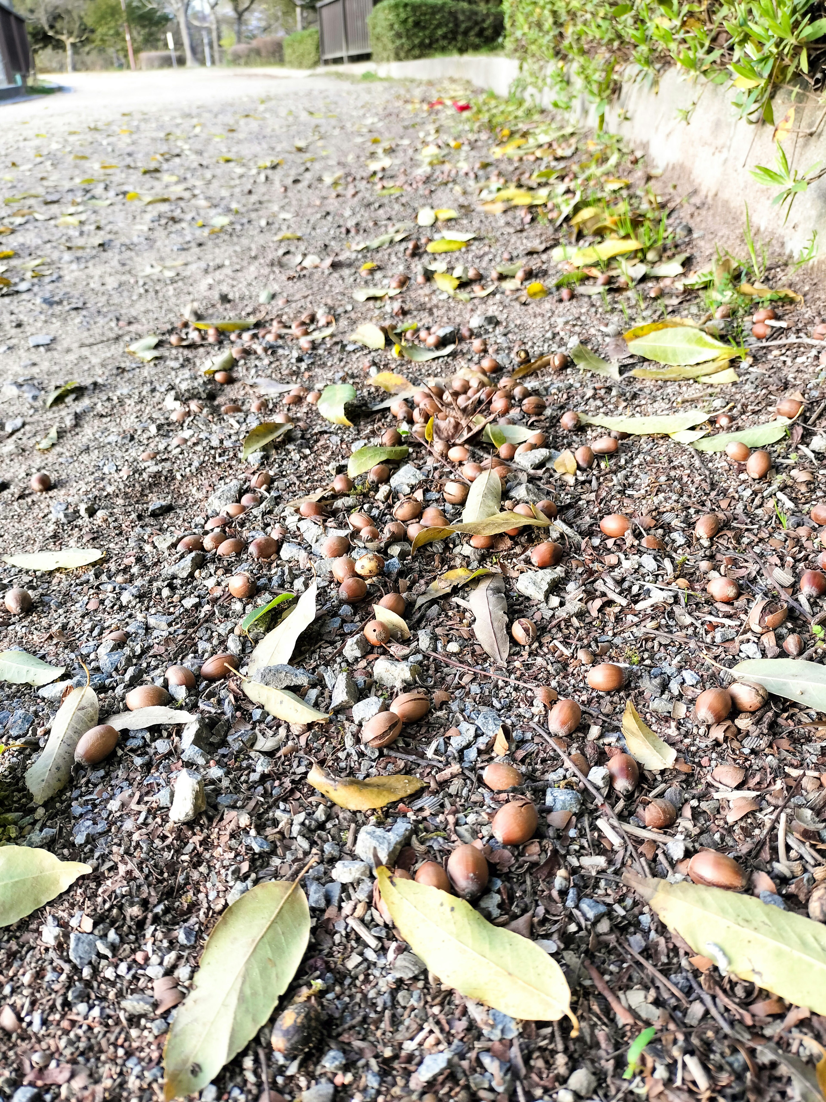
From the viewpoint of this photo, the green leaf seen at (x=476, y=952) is thirty-two centimetres away.
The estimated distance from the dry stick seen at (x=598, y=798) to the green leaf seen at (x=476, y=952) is eight centimetres.
